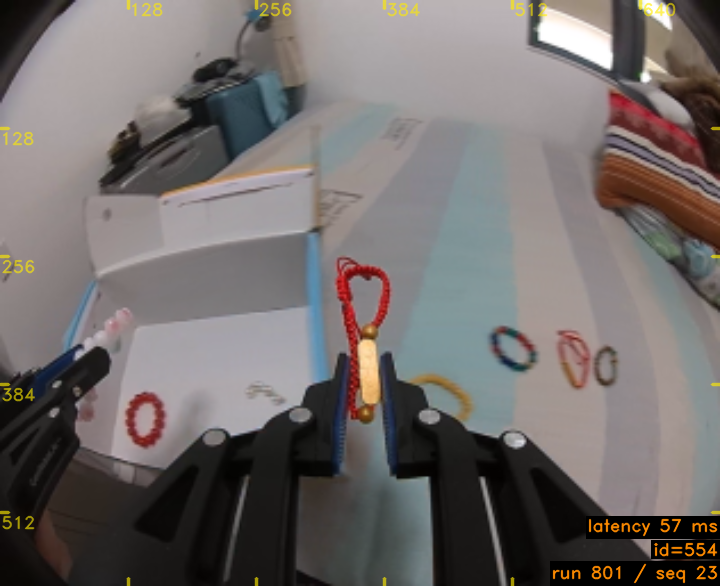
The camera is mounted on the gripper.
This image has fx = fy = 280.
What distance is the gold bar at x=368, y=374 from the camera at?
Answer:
About 11.2 cm.
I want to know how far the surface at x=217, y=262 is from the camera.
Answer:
About 28.7 cm.
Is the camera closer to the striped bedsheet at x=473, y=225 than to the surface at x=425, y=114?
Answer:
Yes.
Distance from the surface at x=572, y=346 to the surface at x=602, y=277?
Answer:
About 23.1 cm.
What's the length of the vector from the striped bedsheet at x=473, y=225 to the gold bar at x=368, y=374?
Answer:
About 47.0 cm.
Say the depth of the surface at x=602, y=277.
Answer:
About 40.5 cm.
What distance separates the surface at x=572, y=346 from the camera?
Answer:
About 30.7 cm.
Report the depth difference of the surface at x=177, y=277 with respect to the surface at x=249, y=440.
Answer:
About 22.1 cm.
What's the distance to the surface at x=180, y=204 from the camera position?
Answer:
About 44.1 cm.
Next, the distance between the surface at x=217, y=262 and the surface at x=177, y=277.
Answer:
About 6.5 cm.
